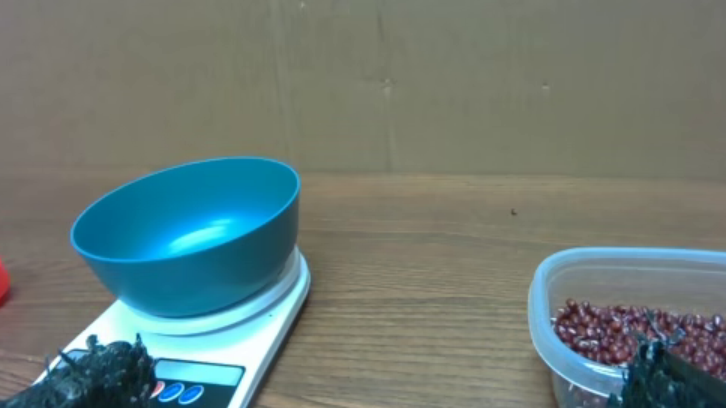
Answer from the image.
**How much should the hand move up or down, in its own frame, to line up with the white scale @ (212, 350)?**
Go 169 mm down.

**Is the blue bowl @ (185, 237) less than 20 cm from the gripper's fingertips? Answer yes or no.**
No.

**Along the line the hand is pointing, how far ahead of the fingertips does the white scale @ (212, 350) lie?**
187 mm in the pointing direction.

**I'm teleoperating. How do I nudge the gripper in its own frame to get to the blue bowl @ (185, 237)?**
Move the gripper 188 mm left, 148 mm down and 304 mm forward.

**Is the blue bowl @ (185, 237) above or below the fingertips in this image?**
In the image, the blue bowl @ (185, 237) is above the fingertips.

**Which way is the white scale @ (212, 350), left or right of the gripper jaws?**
Left for the white scale @ (212, 350).

